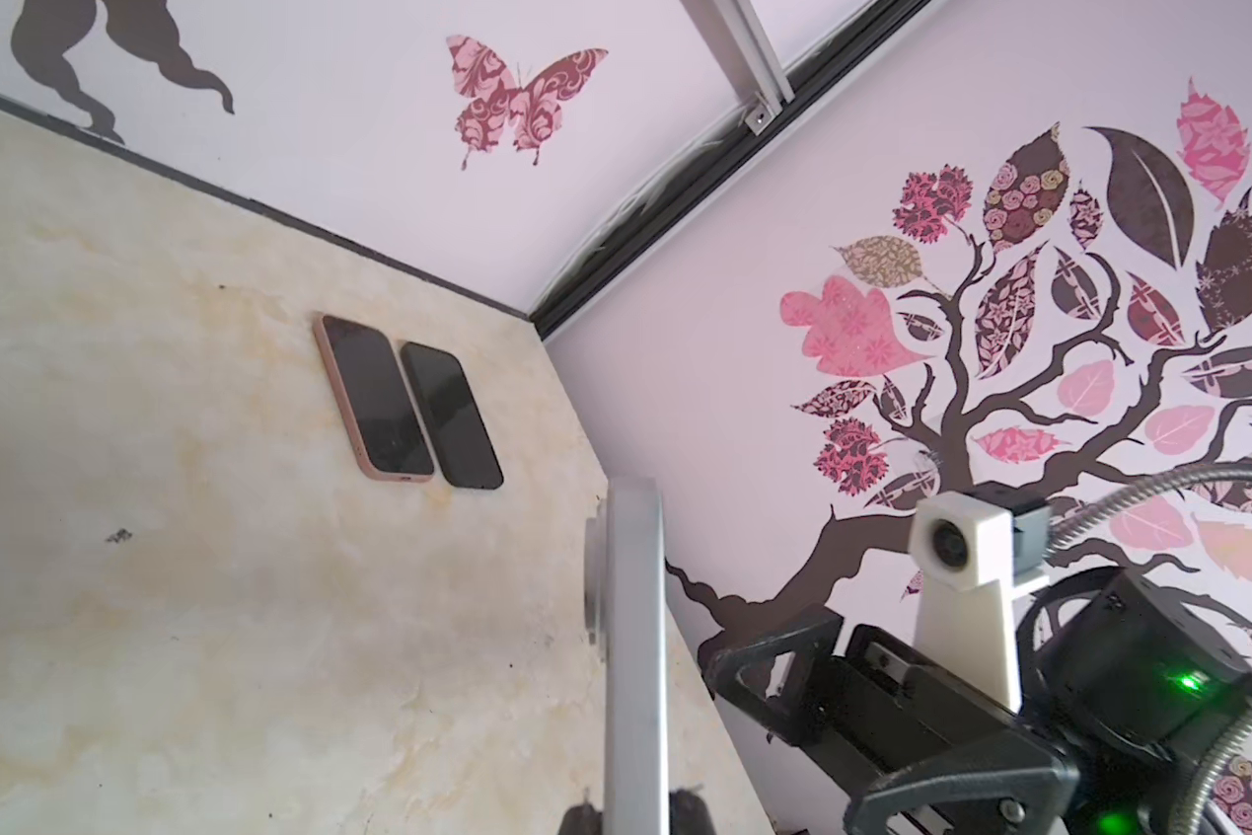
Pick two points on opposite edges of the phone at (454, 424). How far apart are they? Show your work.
Physical size ≈ 15.0 cm
Edge pixels: (424, 344), (478, 488)
Size in the image = √((478 − 424)² + (488 − 344)²) = 154 px
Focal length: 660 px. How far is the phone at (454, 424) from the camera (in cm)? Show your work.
Depth = focal length × physical size ÷ size in the image = 660 × 15.0 ÷ 154 = 64.3 cm
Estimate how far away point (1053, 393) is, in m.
0.70
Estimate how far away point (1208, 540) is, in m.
0.64
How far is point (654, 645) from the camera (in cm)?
8.4
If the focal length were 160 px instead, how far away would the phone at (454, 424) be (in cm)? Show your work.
Depth = focal length × physical size ÷ size in the image = 160 × 15.0 ÷ 154 = 15.6 cm
